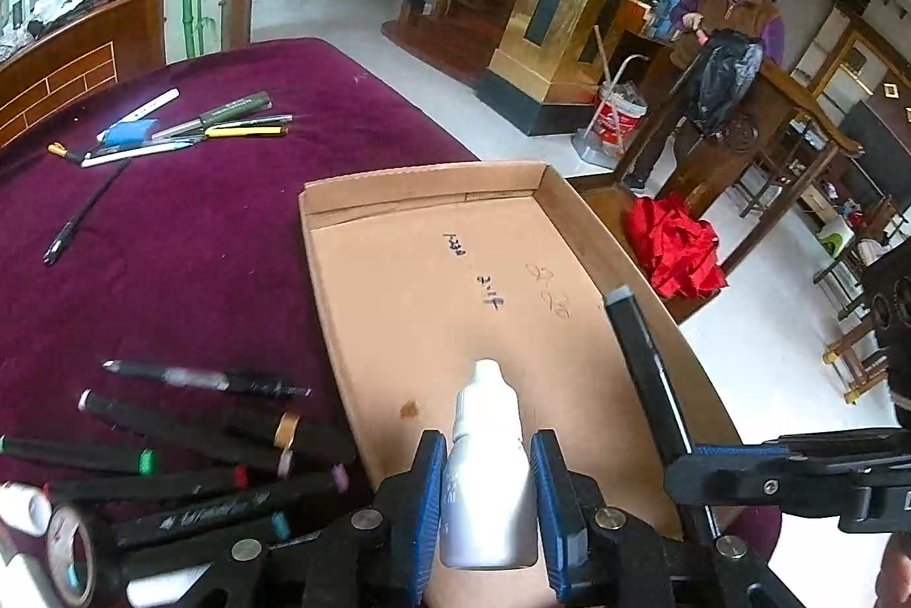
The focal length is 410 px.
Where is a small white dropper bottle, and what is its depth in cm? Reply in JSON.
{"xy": [487, 483], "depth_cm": 9.8}
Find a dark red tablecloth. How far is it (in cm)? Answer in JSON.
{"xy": [178, 265], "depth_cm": 22.7}
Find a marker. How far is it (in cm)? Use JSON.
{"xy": [645, 364], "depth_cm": 14.2}
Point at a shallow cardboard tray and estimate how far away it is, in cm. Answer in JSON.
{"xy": [441, 298], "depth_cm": 26.5}
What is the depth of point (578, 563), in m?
0.070
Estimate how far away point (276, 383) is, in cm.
20.2
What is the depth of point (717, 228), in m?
2.144
